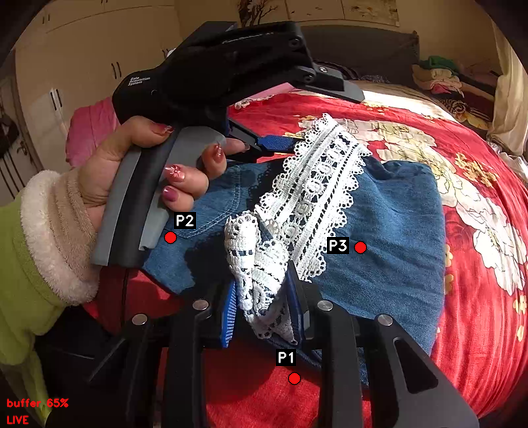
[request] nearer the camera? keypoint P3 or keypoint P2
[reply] Keypoint P3 is closer.
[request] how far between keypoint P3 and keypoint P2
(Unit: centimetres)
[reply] Close to 15.5 cm.
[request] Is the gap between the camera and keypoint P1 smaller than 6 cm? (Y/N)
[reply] N
